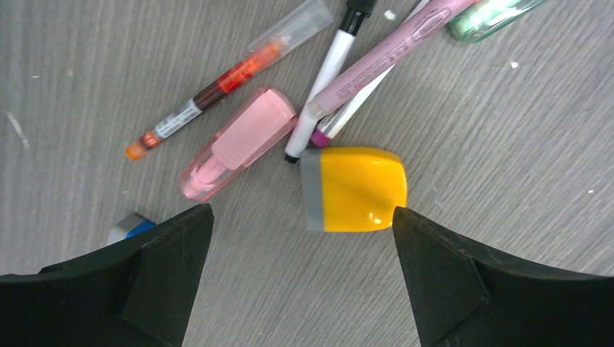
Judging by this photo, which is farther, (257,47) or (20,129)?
(20,129)

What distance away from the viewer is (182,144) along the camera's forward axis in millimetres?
188

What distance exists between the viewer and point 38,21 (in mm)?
177

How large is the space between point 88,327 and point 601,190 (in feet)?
0.714

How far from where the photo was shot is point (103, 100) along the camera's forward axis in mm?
187

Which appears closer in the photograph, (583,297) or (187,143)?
(583,297)

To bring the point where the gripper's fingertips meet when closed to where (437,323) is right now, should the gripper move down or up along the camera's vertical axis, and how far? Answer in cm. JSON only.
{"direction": "down", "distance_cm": 3.0}

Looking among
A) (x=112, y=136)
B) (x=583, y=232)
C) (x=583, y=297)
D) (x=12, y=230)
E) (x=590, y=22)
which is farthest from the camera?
(x=12, y=230)

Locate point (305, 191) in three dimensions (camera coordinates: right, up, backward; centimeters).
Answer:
(-0.1, -0.9, -16.2)

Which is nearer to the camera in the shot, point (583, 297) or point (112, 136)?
point (583, 297)

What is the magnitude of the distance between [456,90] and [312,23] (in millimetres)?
77

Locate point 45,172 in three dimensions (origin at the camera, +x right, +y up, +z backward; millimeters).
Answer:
(-179, 1, -213)

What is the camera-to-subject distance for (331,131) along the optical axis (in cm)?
16.0

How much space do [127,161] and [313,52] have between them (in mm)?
136

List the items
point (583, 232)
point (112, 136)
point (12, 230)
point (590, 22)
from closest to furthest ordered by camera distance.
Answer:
point (590, 22), point (583, 232), point (112, 136), point (12, 230)

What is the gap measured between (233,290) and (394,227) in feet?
0.431

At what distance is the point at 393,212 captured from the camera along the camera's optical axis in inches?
5.99

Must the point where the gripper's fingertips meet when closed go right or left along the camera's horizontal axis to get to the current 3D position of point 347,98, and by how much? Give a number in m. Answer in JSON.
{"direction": "right", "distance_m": 0.022}

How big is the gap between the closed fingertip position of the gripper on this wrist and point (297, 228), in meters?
0.048

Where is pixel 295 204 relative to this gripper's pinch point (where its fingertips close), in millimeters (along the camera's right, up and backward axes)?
(-4, 0, -40)

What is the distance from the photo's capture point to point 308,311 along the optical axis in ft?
0.708

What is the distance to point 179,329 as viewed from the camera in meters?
0.112

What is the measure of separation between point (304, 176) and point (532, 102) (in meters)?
0.116

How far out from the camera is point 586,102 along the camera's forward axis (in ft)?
0.477

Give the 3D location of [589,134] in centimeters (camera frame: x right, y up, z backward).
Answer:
(13.6, 1.9, -15.0)

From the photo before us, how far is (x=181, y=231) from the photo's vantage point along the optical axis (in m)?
0.113

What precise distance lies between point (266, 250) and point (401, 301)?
0.305ft
